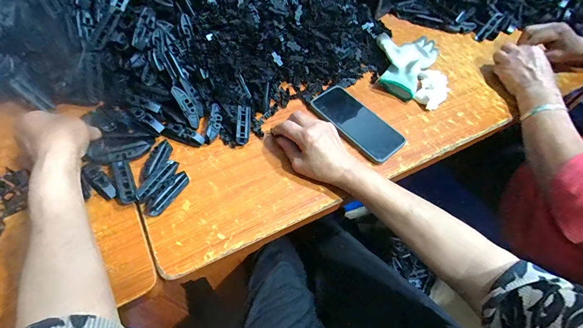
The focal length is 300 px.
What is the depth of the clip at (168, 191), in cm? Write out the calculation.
Opposite edges: (187, 174), (147, 214)
Actual span across the view ≈ 7.7 cm
Span in pixels = sqrt((187 - 147)^2 + (214 - 174)^2) = 57 px
Depth = focal length * actual span / span in pixels = 300 * 7.7 / 57 = 40.5 cm
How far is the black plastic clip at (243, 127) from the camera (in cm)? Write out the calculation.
Opposite edges: (244, 106), (242, 145)
Actual span across the view ≈ 6.5 cm
Span in pixels = sqrt((244 - 242)^2 + (145 - 106)^2) = 39 px
Depth = focal length * actual span / span in pixels = 300 * 6.5 / 39 = 50.0 cm
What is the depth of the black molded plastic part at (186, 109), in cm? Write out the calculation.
Opposite edges: (173, 85), (198, 127)
Actual span across the view ≈ 7.6 cm
Span in pixels = sqrt((198 - 173)^2 + (127 - 85)^2) = 49 px
Depth = focal length * actual span / span in pixels = 300 * 7.6 / 49 = 46.5 cm
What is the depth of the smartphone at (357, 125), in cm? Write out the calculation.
Opposite edges: (322, 92), (394, 153)
Actual span across the view ≈ 16.1 cm
Span in pixels = sqrt((394 - 322)^2 + (153 - 92)^2) = 94 px
Depth = focal length * actual span / span in pixels = 300 * 16.1 / 94 = 51.4 cm
